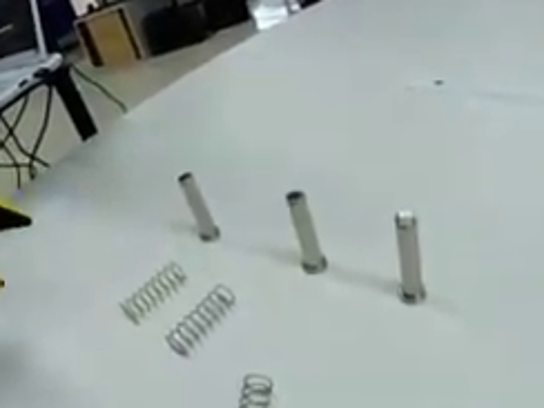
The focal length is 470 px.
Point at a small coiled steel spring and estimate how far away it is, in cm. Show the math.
Location: (170, 277)
Opposite edges: (126, 316), (182, 268)
Apparent size = √((182 - 126)² + (316 - 268)²) = 74 px
Actual size ≈ 5.7 cm
Depth = focal length × actual size / apparent size = 470 × 5.7 / 74 = 36.2 cm
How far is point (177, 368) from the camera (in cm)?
28.5
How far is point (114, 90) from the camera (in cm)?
395.3
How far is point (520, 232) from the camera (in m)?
0.278
